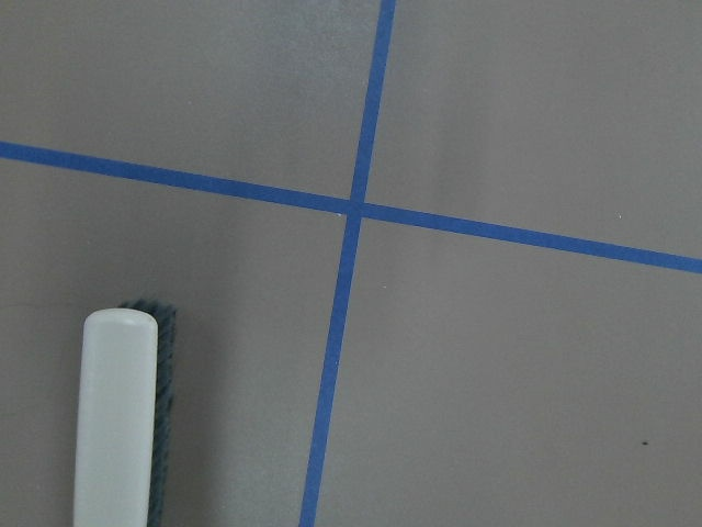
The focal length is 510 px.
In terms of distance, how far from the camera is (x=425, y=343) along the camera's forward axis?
342 millimetres

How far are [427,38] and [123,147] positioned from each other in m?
0.211

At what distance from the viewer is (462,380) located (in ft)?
1.131

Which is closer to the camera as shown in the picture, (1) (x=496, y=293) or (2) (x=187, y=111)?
(2) (x=187, y=111)

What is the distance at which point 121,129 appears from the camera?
0.320 meters

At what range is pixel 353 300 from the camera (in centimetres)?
33.7

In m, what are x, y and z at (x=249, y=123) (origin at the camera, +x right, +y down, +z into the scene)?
(-0.067, -0.090, 0.329)

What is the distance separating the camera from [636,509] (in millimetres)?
358

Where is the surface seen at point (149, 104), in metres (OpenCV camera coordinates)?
(-0.128, -0.100, 0.322)

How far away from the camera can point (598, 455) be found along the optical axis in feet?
1.166

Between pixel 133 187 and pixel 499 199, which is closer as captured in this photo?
pixel 133 187

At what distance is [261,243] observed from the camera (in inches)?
12.99

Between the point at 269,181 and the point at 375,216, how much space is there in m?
0.074

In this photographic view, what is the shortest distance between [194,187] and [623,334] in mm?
311

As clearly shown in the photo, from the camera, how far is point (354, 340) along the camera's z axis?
1.105 feet

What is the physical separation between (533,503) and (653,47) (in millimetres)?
333

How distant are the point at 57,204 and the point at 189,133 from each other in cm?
9.2

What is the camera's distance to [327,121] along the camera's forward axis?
334 mm

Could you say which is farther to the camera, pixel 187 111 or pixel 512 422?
pixel 512 422

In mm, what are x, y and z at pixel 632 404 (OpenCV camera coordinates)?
(198, 101, 359)

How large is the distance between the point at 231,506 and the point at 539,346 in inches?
9.09
